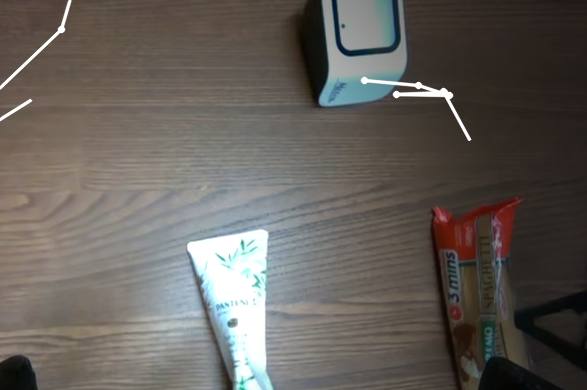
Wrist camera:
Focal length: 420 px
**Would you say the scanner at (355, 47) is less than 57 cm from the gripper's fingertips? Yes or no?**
Yes.

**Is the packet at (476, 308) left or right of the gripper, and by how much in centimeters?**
22.5 cm right.

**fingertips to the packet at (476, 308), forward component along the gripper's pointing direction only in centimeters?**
Roughly 26.9 cm.

